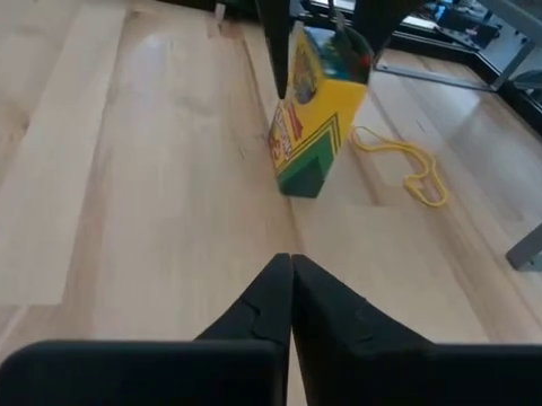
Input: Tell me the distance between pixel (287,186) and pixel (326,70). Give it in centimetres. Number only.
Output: 8.9
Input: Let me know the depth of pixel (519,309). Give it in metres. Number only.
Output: 0.260
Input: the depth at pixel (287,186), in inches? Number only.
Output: 10.6
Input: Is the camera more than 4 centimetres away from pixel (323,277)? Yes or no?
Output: Yes
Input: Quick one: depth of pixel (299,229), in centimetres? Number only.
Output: 25.5
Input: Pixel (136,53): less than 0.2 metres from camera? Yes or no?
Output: No
